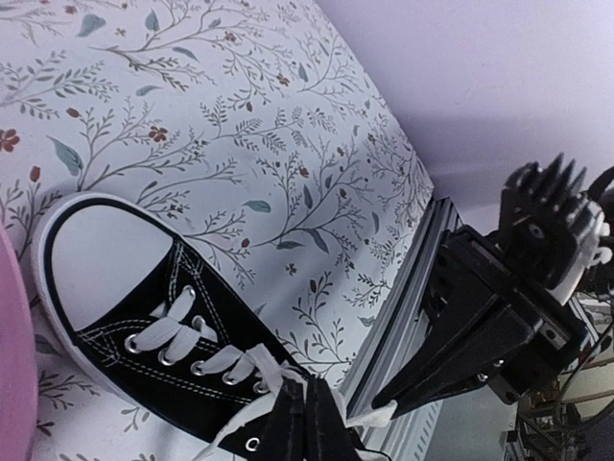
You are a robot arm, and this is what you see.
* **closer to viewer the spot at pixel <89, 168> vs the spot at pixel <157, 327>:** The spot at pixel <157, 327>.
* **farther from viewpoint the spot at pixel <210, 109> vs the spot at pixel <492, 307>:** The spot at pixel <210, 109>.
* **the spot at pixel <219, 420> depth estimate:** 0.142 meters.
* **est. distance the spot at pixel <219, 420> to the spot at pixel <217, 256>:** 0.105 meters.
